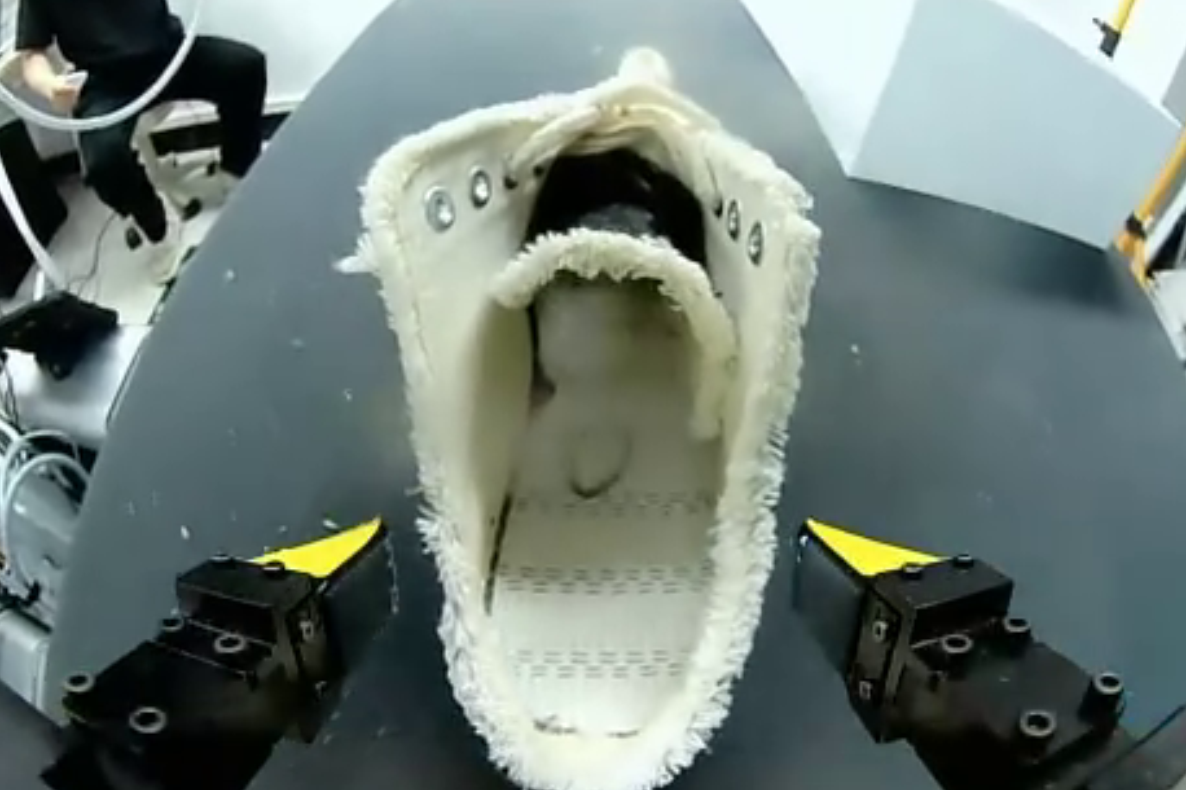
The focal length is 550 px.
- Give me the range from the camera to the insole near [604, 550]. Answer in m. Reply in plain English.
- From the viewpoint of this photo, the insole near [604, 550] is 0.148 m away.
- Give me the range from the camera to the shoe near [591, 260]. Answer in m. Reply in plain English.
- From the viewpoint of this photo, the shoe near [591, 260] is 0.112 m away.
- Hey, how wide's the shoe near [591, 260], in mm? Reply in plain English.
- Measured across, the shoe near [591, 260] comes to 81 mm.
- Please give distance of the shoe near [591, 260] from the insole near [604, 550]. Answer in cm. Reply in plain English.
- The Euclidean distance from the shoe near [591, 260] to the insole near [604, 550] measures 8.4 cm.
